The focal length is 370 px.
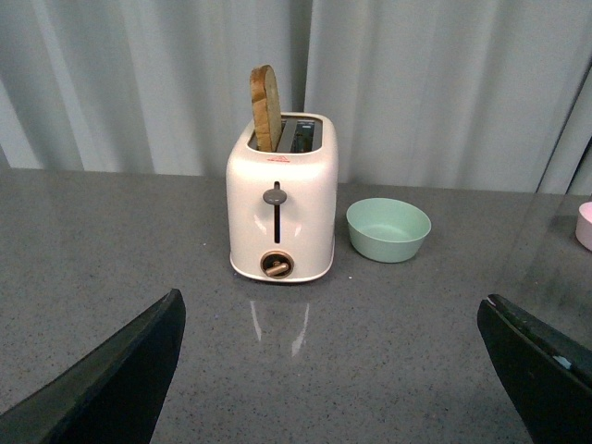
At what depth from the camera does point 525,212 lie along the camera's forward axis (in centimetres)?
66.0

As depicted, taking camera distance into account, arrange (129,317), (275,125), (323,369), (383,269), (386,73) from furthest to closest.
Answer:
(386,73) > (383,269) > (275,125) > (129,317) > (323,369)

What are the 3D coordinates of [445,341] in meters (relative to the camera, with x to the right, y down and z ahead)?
(0.162, 0.124, 0.397)

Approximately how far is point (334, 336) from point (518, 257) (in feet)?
1.06

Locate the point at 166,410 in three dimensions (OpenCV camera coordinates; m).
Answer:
(-0.114, 0.163, 0.325)

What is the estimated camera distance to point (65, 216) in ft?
2.01

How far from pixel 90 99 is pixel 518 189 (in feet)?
2.73

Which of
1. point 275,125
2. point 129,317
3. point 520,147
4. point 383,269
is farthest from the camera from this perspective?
point 520,147

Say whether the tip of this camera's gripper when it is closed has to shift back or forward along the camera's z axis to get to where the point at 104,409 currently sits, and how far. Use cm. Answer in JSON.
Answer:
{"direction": "back", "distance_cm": 3.5}

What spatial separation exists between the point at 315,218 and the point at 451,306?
19.9 cm

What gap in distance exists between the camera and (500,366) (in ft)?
0.30

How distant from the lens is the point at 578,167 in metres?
0.71

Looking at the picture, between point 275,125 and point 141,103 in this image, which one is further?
point 141,103

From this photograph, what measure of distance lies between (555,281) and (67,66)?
82.5cm

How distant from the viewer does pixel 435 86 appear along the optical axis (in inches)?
24.96

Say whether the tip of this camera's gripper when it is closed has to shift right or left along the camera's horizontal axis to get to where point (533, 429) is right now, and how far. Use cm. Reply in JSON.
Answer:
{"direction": "right", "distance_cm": 4.4}

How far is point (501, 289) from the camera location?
18.58 inches

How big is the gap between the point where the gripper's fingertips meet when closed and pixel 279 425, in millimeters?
261

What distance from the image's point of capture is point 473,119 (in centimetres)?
66.0

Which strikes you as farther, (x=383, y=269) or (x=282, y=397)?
(x=383, y=269)

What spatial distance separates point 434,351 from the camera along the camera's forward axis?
385 millimetres

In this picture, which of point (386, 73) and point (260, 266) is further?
point (386, 73)

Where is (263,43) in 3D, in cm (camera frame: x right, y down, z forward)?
(-5.2, -29.3, 58.6)

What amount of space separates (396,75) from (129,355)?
2.139ft

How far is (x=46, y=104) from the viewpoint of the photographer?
2.262 feet

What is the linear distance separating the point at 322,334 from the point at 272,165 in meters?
0.19

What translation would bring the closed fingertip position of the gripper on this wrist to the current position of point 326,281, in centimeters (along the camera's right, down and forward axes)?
(3.2, 4.9, 38.0)
